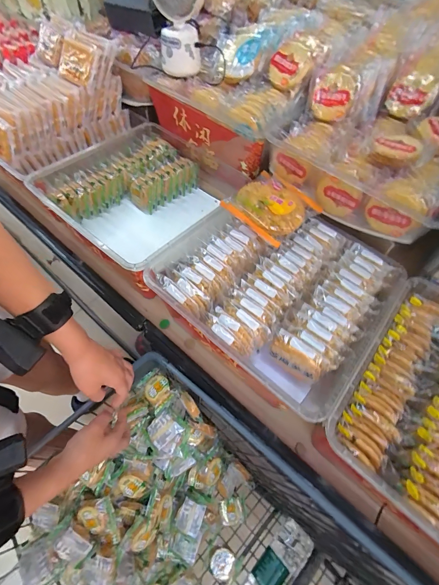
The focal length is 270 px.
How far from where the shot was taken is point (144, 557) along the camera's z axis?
47.4 centimetres

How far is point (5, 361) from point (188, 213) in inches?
16.30

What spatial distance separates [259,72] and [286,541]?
902mm

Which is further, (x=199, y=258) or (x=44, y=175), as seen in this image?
(x=44, y=175)

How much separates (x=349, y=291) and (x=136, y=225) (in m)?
0.416

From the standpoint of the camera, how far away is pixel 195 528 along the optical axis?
1.610 feet

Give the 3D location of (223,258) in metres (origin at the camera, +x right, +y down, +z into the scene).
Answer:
(0.007, -0.052, 0.414)

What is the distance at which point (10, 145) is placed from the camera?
483 mm

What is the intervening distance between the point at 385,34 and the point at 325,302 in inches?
20.34

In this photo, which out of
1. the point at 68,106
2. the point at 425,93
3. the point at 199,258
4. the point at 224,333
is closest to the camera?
the point at 224,333

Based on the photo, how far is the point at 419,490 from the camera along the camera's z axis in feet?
0.961

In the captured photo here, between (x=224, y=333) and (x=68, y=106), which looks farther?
(x=68, y=106)

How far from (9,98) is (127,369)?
536 mm

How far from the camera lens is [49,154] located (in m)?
0.546

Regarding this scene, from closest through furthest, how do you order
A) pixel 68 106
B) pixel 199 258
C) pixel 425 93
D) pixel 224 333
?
pixel 224 333
pixel 199 258
pixel 425 93
pixel 68 106

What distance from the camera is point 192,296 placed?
378 mm

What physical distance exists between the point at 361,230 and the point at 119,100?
0.571 m

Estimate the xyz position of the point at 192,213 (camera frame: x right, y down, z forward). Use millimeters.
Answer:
(-59, -171, 581)

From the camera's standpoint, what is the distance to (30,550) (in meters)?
0.437

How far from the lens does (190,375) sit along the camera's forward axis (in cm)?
46.0

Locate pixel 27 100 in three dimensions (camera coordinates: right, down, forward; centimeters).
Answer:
(-35.1, -35.1, 49.1)

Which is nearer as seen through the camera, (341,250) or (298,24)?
(341,250)

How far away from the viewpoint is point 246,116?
0.455 m
